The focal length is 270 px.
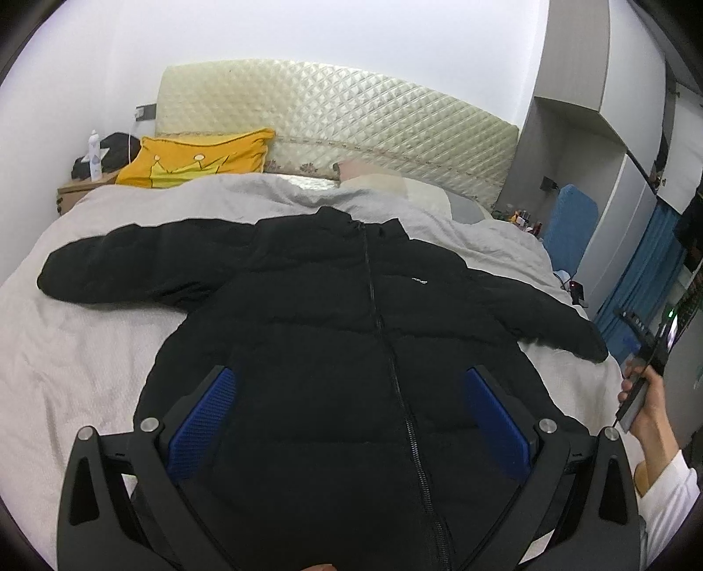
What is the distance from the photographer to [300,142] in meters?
0.98

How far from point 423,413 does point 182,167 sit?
0.99m

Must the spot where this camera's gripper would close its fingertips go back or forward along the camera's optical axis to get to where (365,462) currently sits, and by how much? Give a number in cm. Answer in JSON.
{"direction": "forward", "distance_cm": 7.8}

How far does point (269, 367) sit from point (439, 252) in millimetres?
447

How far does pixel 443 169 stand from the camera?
1083 mm

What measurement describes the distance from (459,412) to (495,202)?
50.35 inches

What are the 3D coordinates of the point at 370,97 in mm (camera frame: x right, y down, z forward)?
(91, -784, 896)

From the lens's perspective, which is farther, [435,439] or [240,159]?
[240,159]

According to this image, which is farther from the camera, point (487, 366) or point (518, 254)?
point (518, 254)

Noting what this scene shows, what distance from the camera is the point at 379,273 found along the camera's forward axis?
50.6cm

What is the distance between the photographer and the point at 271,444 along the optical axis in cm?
20.8

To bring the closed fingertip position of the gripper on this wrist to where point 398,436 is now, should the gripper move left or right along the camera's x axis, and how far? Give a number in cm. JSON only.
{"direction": "right", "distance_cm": 5.0}

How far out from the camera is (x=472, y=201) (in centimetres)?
96.4

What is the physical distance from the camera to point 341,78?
2.760 feet

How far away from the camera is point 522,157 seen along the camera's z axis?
105.6cm

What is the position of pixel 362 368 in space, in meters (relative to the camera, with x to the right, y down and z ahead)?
(0.017, 0.093, 0.308)

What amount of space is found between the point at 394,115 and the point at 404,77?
21.3cm

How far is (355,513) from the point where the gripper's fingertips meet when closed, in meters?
0.15

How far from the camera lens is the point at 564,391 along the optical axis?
1.207 feet

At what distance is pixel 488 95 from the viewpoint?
92.3cm

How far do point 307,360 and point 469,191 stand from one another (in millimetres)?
1197

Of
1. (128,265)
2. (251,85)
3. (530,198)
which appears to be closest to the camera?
(128,265)

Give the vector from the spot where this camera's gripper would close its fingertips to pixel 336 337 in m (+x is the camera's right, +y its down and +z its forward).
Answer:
(-0.015, 0.027, 0.213)

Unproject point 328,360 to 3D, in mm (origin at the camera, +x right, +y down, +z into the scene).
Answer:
(-22, 83, 310)

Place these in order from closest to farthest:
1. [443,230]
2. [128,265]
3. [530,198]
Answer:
[128,265] < [443,230] < [530,198]

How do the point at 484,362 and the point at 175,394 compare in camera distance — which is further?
the point at 484,362

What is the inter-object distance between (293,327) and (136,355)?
0.772 ft
